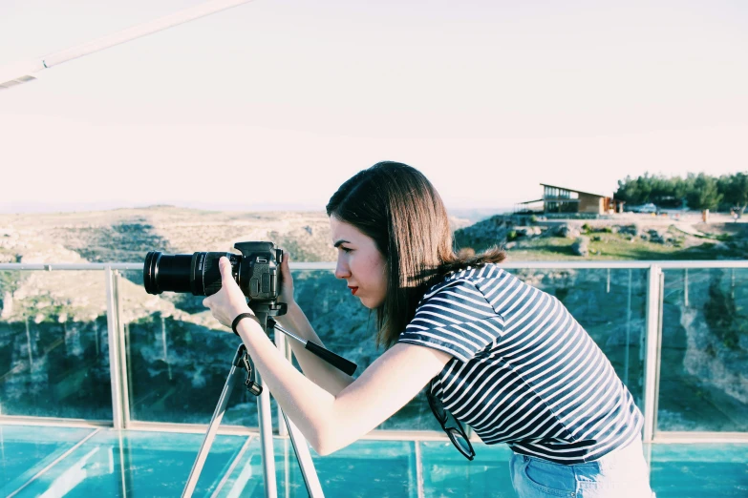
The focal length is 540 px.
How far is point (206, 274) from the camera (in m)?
1.31
